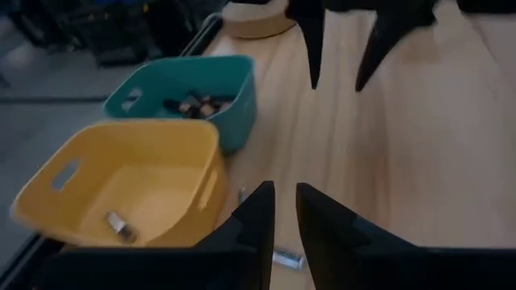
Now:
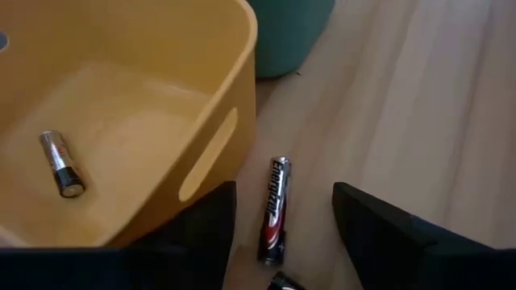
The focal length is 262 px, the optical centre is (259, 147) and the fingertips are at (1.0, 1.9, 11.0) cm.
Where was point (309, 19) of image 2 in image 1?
[243, 120]
